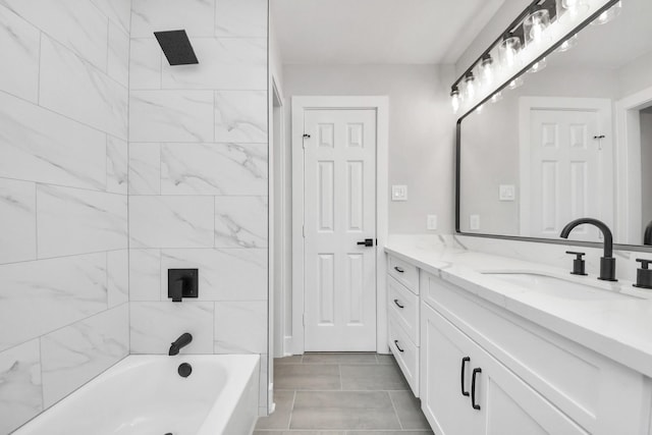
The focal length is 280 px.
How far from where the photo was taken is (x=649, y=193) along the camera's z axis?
902 millimetres

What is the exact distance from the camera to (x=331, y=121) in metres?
2.24

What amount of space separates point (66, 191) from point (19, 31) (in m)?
0.54

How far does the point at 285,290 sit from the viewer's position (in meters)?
2.22

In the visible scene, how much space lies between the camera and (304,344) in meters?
2.23

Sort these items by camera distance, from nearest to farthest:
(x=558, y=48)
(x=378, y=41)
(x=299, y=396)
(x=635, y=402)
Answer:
(x=635, y=402), (x=558, y=48), (x=299, y=396), (x=378, y=41)

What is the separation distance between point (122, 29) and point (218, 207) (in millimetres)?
1015

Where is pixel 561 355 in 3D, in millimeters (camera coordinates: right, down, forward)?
(529, 309, 620)

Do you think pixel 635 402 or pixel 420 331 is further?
pixel 420 331

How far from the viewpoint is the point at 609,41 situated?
104 cm

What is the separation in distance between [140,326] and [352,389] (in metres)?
1.29

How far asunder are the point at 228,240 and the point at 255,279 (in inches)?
9.8

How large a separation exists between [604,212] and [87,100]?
2.13m

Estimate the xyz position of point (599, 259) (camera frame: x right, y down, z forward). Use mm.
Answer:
(1072, 164, 1083)

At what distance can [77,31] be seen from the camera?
3.68 feet

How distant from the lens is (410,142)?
225 centimetres

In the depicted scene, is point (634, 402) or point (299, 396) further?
point (299, 396)

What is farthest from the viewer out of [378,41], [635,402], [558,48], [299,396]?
[378,41]

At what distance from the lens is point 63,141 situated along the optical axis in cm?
106

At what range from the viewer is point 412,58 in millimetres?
2184

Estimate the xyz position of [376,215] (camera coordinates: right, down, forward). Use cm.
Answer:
(41, -2, 224)

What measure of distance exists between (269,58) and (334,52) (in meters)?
0.83

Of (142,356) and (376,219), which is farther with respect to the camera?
(376,219)
